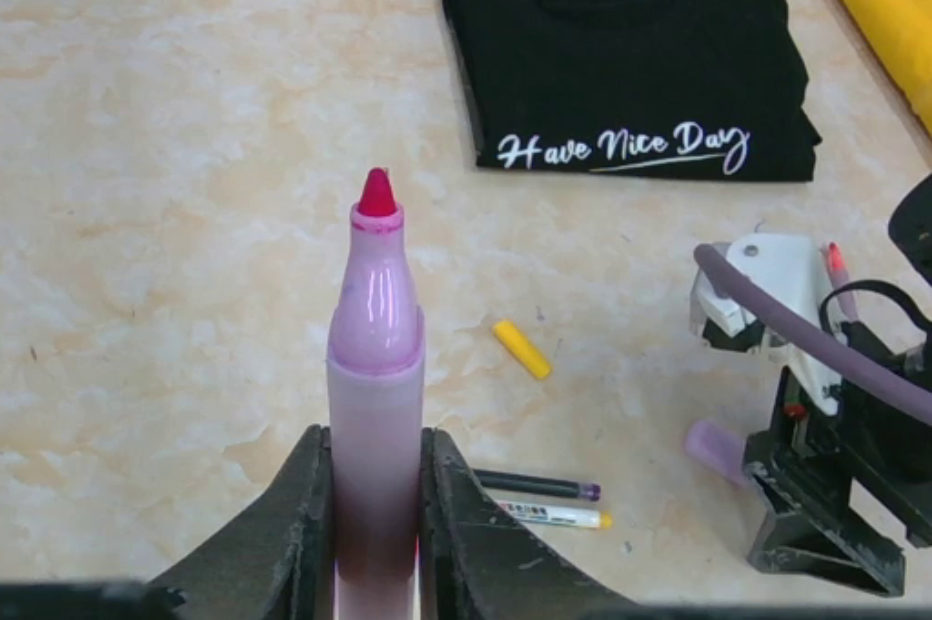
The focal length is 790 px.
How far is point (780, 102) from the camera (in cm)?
56.0
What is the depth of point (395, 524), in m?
0.128
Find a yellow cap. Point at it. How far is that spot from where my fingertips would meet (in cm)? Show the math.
Where the fingertips would meet: pixel (380, 450), depth ≈ 14.9 cm
Yellow cap: pixel (510, 337), depth ≈ 46.1 cm
Ahead = object depth - fingertip depth = 46.1 - 14.9 = 31.2 cm
Right of the fingertips ≈ 7.6 cm
Down from the fingertips ≈ -2.5 cm
Straight-line distance = √(ahead² + right² + down²) = √(31.2² + 7.6² + (-2.5)²) = 32.2 cm
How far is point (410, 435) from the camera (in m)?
0.119
